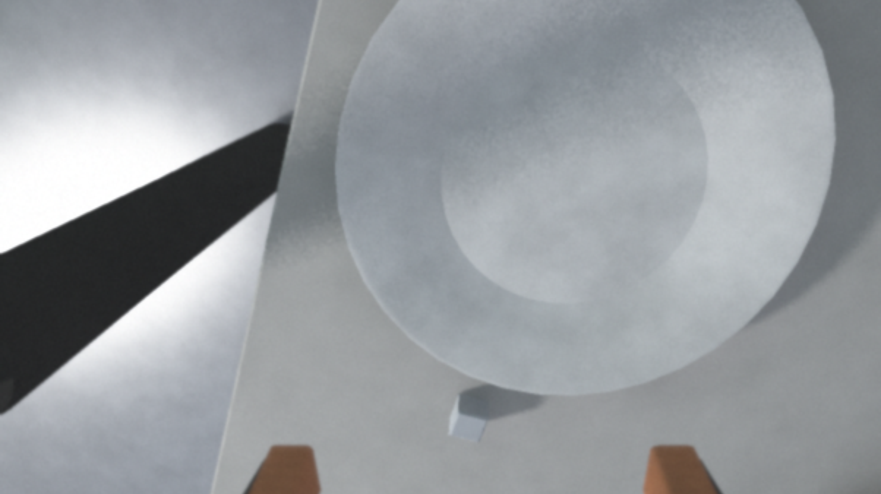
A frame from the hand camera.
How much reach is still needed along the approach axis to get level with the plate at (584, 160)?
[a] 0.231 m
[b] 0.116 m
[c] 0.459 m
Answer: [a]
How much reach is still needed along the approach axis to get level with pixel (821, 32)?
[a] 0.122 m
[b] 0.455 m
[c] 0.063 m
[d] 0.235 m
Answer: [d]
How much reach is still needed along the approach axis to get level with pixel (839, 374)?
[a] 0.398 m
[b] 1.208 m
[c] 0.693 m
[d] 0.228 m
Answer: [d]
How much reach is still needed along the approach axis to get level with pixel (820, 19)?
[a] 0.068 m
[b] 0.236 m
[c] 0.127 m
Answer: [b]
